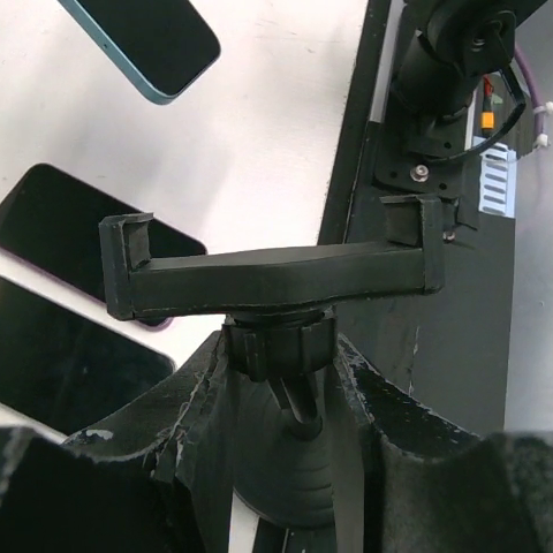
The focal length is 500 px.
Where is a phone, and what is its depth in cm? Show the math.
Position in the image: (19, 348)
Opposite edges: (25, 413), (73, 313)
Span in the image = sqrt((73 - 25)**2 + (413 - 313)**2) = 111 px
True span ~ 6.8 cm
Distance = focal length * true span / span in the image = 500 * 6.8 / 111 = 30.6 cm
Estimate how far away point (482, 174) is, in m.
0.405
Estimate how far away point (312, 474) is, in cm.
30.8
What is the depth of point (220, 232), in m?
0.364
